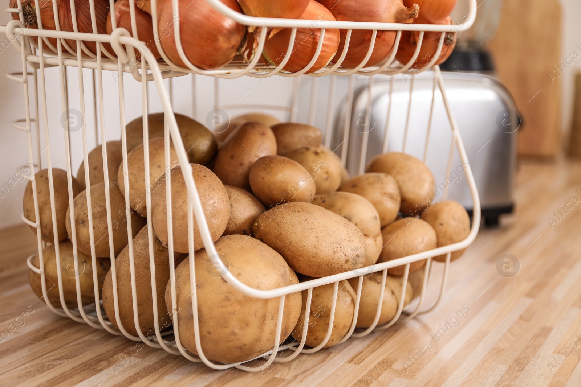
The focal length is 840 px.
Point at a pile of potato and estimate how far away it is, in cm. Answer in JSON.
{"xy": [235, 210], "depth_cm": 59.3}
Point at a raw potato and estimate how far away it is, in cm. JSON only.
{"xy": [231, 304], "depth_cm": 53.9}
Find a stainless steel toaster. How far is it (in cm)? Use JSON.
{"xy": [468, 111], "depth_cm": 90.9}
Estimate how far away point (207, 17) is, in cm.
49.7
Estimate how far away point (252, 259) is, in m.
0.550
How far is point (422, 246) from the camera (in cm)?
63.3
